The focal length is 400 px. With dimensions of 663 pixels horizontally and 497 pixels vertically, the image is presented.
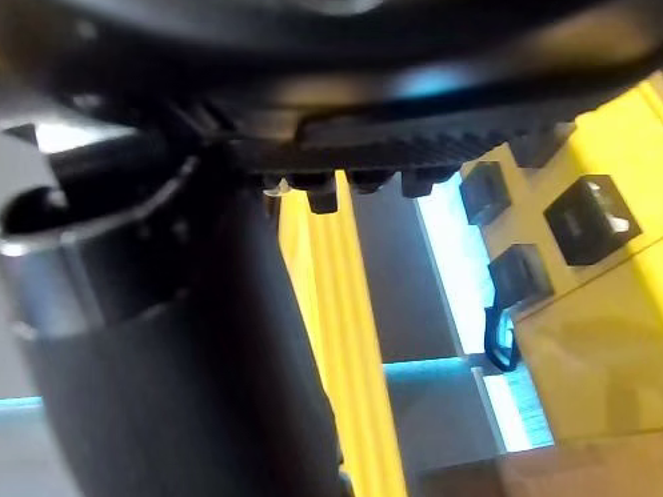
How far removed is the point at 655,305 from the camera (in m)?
0.585

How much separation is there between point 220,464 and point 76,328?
3.0 centimetres

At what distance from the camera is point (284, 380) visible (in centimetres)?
7.3

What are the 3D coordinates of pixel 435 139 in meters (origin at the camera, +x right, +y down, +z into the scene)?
(0.016, -0.017, 0.066)

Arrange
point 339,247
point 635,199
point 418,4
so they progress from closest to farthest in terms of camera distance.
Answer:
point 418,4, point 339,247, point 635,199

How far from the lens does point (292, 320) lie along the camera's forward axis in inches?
3.23

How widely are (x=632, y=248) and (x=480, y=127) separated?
688 mm

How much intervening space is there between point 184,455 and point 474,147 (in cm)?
6.7

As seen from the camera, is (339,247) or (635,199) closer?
(339,247)

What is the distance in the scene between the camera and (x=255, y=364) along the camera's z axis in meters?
0.066

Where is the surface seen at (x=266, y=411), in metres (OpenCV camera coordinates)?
(-0.011, 0.028, 0.067)

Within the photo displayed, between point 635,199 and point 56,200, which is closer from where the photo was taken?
point 56,200

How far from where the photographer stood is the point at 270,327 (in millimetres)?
71

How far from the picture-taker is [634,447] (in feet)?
1.647

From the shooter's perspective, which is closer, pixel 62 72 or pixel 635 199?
pixel 62 72

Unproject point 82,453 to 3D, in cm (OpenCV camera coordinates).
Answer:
(-3.8, 3.1, 5.8)

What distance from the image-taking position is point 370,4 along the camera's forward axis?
47 mm

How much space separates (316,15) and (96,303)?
0.147ft

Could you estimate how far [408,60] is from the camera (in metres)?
0.051

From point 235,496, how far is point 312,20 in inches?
2.75

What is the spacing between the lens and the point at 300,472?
74 millimetres

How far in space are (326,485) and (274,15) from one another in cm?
8.4

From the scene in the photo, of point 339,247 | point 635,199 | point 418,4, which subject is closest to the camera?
point 418,4
